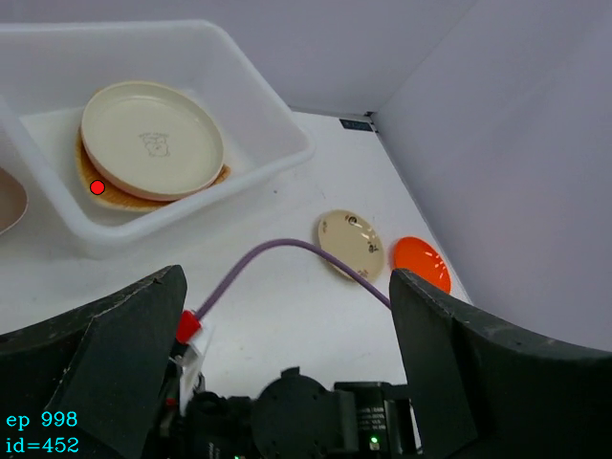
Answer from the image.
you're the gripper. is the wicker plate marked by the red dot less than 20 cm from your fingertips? No
